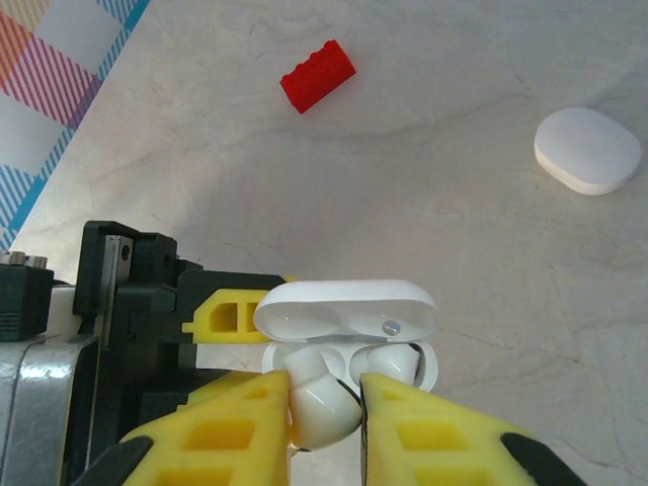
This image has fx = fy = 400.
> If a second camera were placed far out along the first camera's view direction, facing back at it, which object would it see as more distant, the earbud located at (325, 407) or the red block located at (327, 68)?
the earbud
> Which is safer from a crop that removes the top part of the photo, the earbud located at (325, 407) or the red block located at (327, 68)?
the earbud
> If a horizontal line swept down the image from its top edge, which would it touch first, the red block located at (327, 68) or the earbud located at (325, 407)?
the red block
